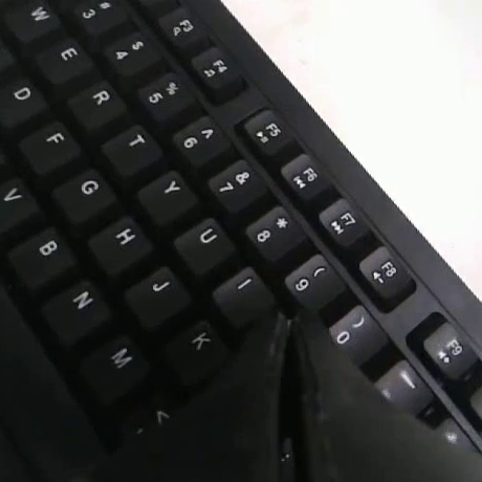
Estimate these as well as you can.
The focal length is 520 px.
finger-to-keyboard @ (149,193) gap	69 mm.
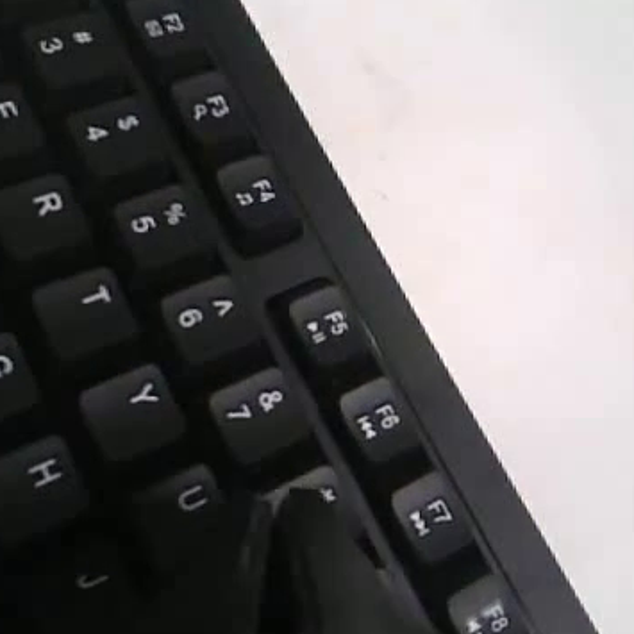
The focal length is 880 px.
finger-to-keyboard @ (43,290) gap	63 mm.
